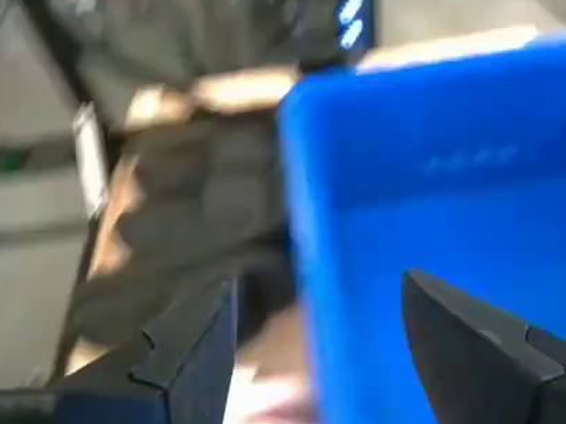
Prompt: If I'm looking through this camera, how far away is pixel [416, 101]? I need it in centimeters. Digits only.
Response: 48.7

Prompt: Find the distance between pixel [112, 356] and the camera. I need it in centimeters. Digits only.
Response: 6.5

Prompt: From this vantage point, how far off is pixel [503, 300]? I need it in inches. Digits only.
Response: 19.1

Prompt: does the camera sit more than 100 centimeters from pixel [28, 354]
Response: yes

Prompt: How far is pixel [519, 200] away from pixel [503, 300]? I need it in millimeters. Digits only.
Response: 148

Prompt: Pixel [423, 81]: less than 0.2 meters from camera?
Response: no

